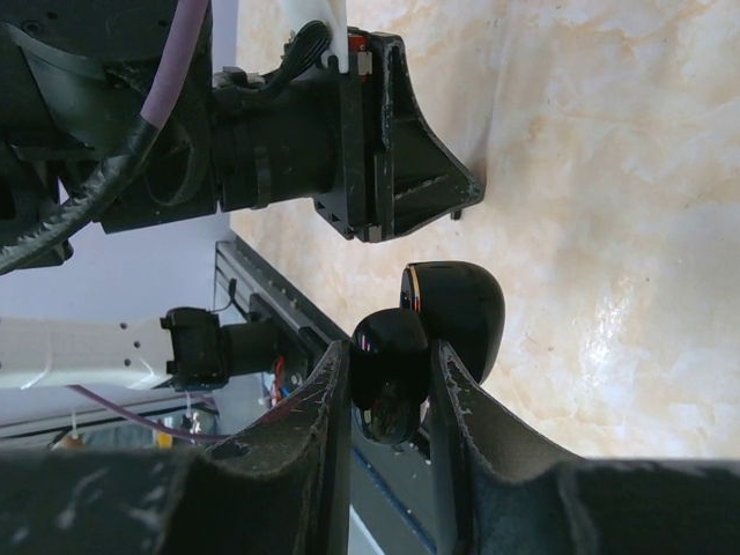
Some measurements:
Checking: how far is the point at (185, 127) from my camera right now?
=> About 18.3cm
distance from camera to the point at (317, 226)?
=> About 52.9cm
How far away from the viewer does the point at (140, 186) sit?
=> About 20.9cm
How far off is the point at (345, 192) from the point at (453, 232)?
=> About 11.8cm
